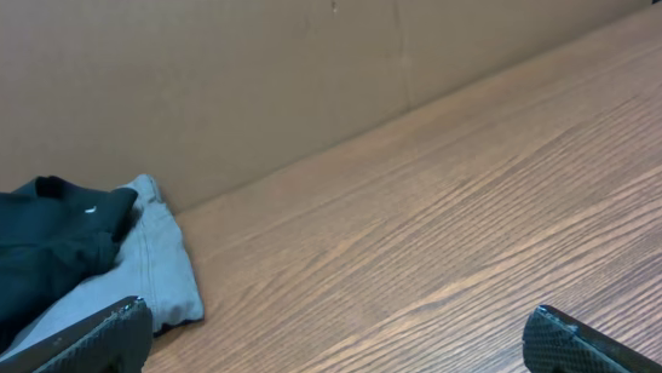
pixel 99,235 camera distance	39 cm
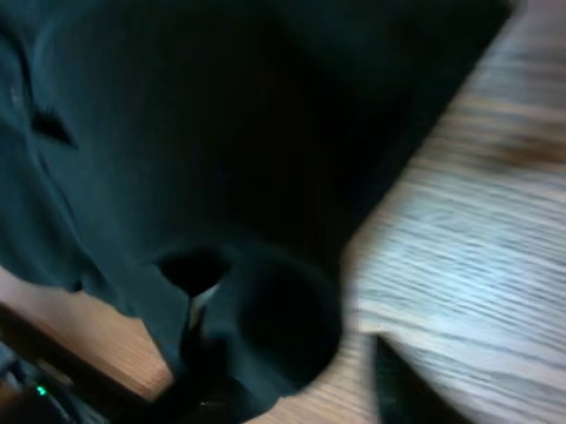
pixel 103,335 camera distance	31 cm
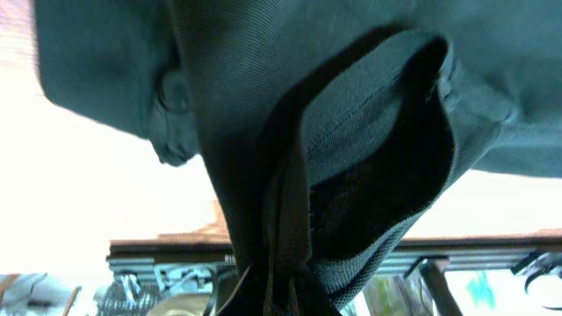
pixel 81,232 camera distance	31 cm
